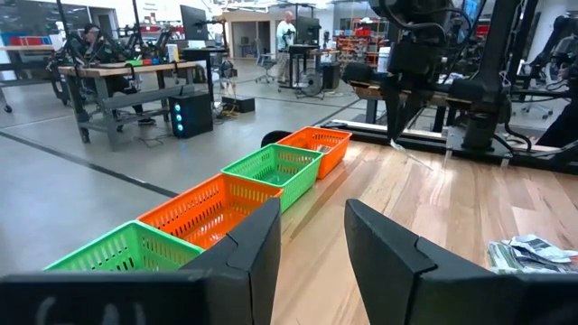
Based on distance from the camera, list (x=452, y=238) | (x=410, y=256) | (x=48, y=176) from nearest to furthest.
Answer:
(x=410, y=256)
(x=452, y=238)
(x=48, y=176)

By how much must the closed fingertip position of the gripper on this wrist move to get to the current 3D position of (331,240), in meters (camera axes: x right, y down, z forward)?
(0.044, 0.080, 0.276)

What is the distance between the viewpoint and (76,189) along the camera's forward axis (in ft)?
7.395

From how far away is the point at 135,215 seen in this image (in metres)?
1.922

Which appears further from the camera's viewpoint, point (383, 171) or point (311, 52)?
point (311, 52)

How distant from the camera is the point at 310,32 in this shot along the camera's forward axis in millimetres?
5194

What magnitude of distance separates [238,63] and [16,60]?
3676 millimetres

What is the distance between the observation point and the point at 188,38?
11.447ft

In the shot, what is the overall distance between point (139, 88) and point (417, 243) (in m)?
3.709

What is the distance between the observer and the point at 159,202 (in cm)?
208.2

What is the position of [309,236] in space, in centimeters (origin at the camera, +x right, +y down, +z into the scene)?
(2.5, 9.6, 39.1)

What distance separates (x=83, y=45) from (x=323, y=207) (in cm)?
348.9

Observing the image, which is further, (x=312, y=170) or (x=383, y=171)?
(x=383, y=171)

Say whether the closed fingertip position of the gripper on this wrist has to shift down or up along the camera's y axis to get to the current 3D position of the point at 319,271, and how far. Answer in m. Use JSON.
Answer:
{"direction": "down", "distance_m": 0.102}

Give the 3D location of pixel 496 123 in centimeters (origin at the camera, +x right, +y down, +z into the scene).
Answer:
(43.4, -8.9, 61.2)

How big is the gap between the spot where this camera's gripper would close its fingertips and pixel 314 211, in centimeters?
34.5

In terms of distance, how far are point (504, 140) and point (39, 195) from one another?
110.91 inches

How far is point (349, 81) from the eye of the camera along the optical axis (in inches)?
17.05

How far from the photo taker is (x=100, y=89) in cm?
282.4

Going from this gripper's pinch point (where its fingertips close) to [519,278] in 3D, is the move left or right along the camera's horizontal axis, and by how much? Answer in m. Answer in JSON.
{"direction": "right", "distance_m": 0.019}

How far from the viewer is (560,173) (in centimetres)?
57.5

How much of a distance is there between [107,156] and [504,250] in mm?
3292

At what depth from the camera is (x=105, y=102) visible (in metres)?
2.851

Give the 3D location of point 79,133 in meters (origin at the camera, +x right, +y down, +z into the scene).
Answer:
(-2.603, -0.396, 3.573)

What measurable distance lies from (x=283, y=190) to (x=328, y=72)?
17.916 ft

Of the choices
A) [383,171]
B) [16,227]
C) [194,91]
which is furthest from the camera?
[194,91]
